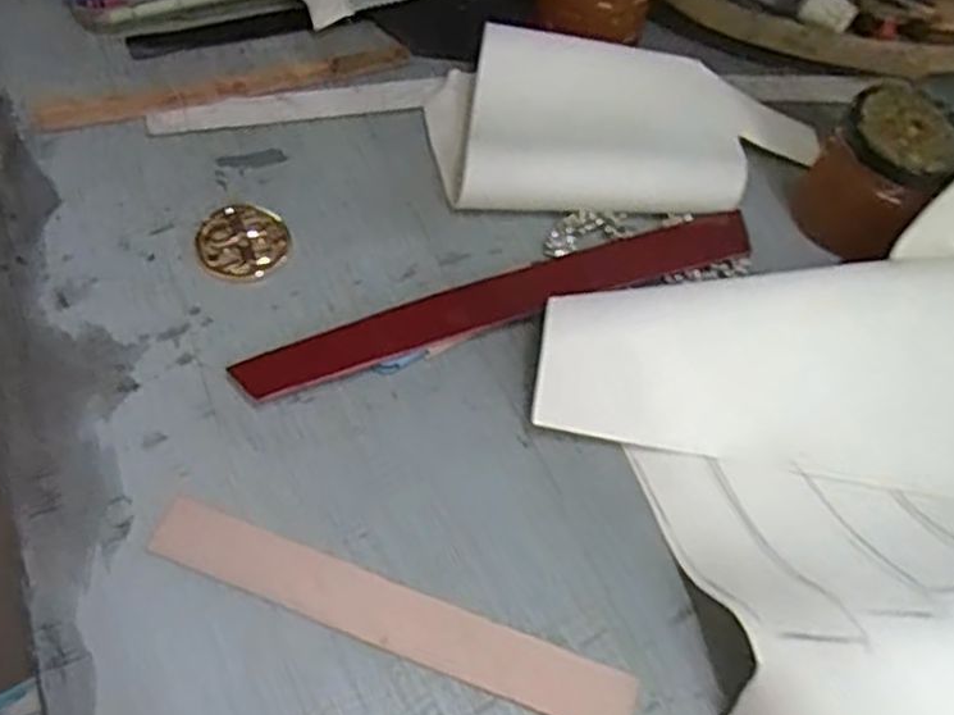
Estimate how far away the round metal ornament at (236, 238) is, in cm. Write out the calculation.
Edge pixels: (194, 242), (291, 242)
True span ≈ 4.8 cm
Apparent span = 291 − 194 = 97 px
Focal length ≈ 890 px
Distance = focal length × true span ÷ apparent span = 890 × 4.8 ÷ 97 = 44.0 cm
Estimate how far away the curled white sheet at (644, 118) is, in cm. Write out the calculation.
Edge pixels: (426, 127), (815, 132)
True span ≈ 21.2 cm
Apparent span = √((815 − 426)² + (132 − 127)²) = 389 px
Distance = focal length × true span ÷ apparent span = 890 × 21.2 ÷ 389 = 48.5 cm
